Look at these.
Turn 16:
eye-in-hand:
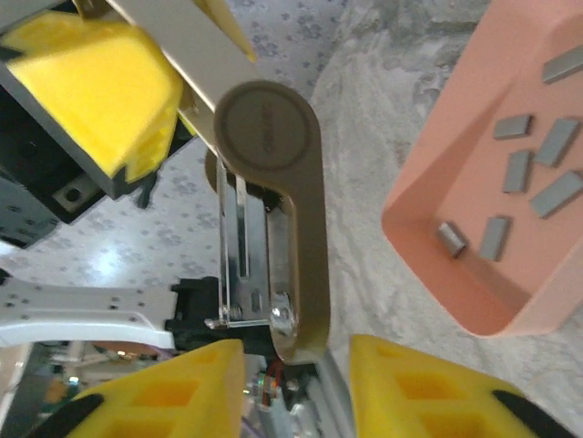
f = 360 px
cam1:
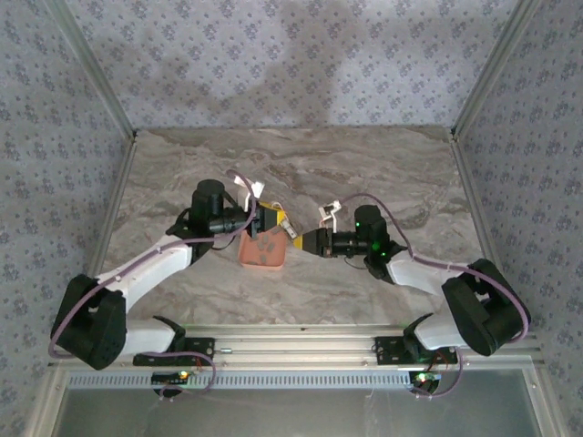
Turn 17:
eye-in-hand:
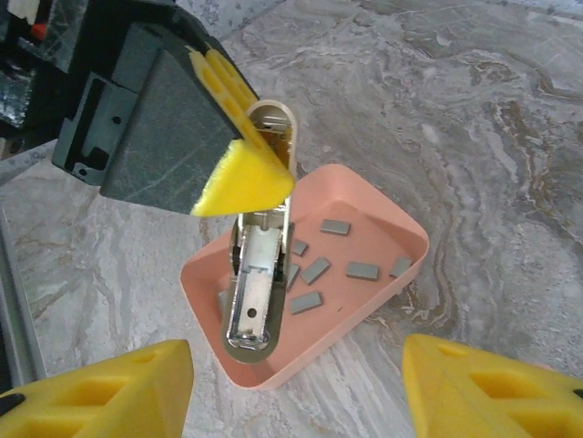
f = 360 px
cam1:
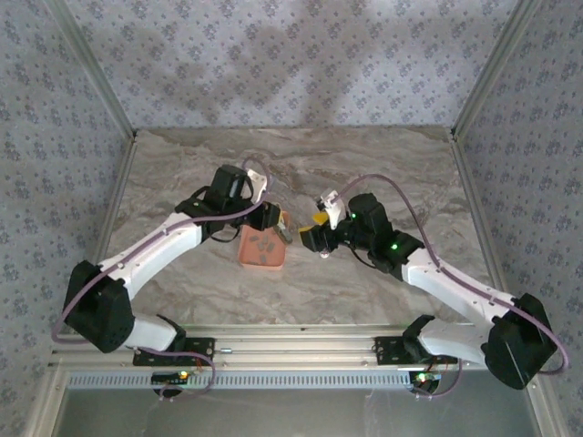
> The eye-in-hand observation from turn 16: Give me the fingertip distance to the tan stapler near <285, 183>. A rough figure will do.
5 cm
